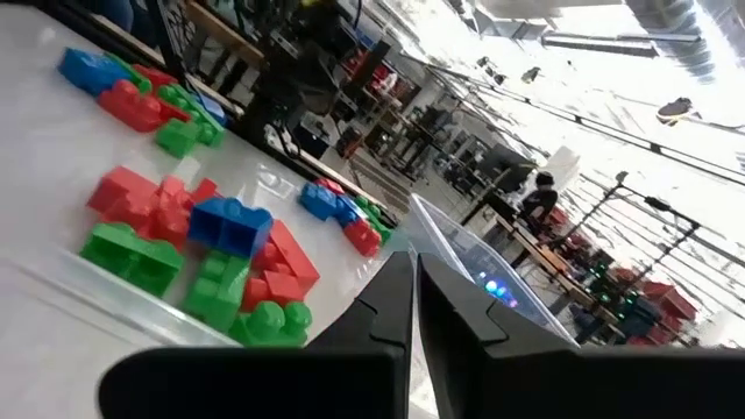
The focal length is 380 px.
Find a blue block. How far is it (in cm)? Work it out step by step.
Position in the image: (228, 226)
Opposite edges: (221, 251), (238, 200)
Apparent size = sqrt((238 - 221)**2 + (251 - 200)**2) = 54 px
Physical size ~ 4.7 cm
Distance = focal length * physical size / apparent size = 380 * 4.7 / 54 = 33.1 cm
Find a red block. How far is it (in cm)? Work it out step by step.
Position in the image: (135, 108)
Opposite edges: (122, 121), (140, 95)
Apparent size = sqrt((140 - 122)**2 + (121 - 95)**2) = 32 px
Physical size ~ 3.9 cm
Distance = focal length * physical size / apparent size = 380 * 3.9 / 32 = 46.3 cm
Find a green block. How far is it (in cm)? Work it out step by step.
Position in the image: (177, 135)
Opposite edges: (169, 152), (183, 123)
Apparent size = sqrt((183 - 169)**2 + (152 - 123)**2) = 32 px
Physical size ~ 4.4 cm
Distance = focal length * physical size / apparent size = 380 * 4.4 / 32 = 52.3 cm
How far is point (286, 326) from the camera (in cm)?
32.7
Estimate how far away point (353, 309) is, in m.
0.072
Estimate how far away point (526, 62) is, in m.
4.868
